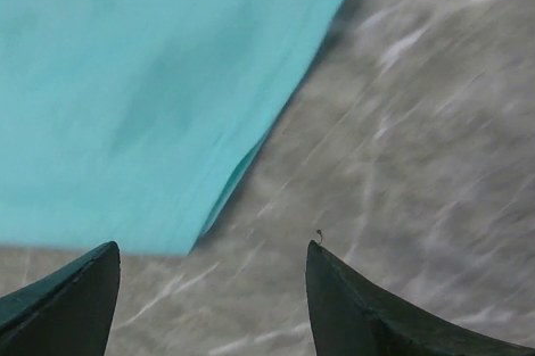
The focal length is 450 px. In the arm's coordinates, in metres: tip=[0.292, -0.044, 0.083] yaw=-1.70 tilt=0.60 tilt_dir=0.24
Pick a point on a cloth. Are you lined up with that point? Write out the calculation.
Cloth: pixel (72, 88)
Where the gripper would land, going straight down: (253, 190)
Error right in the picture: about -0.093 m
Error up in the picture: about 0.047 m
Picture right, in the arm's axes = (cos(yaw), sin(yaw)) = (cos(-1.70), sin(-1.70)) = (-0.129, -0.992)
Picture up, in the arm's axes = (-sin(yaw), cos(yaw)) = (0.992, -0.129)
Move = error right * picture right + error up * picture up = -0.093 * (-0.129, -0.992) + 0.047 * (0.992, -0.129) = (0.059, 0.086) m
Goal = tip + move = (0.292, -0.044) + (0.059, 0.086) = (0.351, 0.042) m
Length of the move = sqrt(0.059^2 + 0.086^2) = 0.104 m
Lined up (within 0.02 m)? 0.104 >= 0.02, so no
